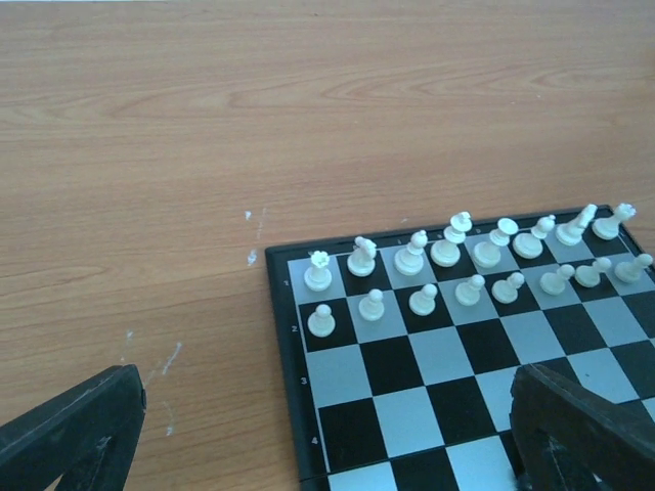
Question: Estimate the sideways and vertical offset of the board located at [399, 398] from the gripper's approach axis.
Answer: right 41 millimeters, down 100 millimeters

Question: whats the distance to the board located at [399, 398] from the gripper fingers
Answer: 144 millimeters

